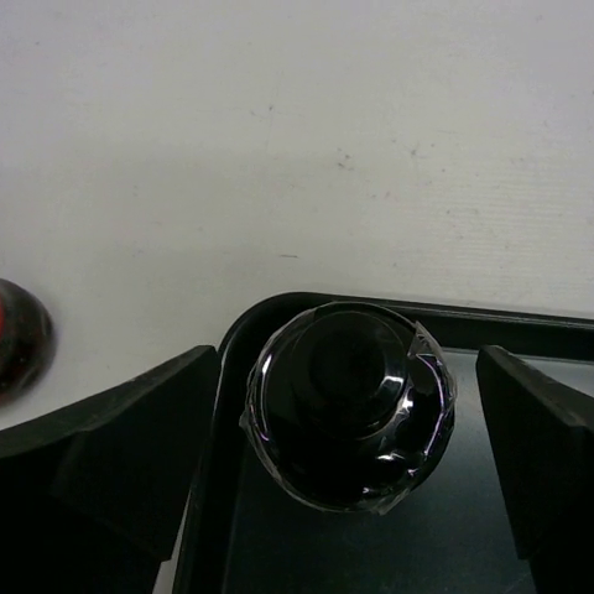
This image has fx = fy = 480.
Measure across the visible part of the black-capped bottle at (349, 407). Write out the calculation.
Actual size: about 5.6 cm
Edge pixels: (257, 361), (441, 453)
Apparent size = sqrt((441 - 257)^2 + (453 - 361)^2) = 206 px
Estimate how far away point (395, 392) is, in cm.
10.0
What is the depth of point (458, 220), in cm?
27.4
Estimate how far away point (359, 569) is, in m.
0.215
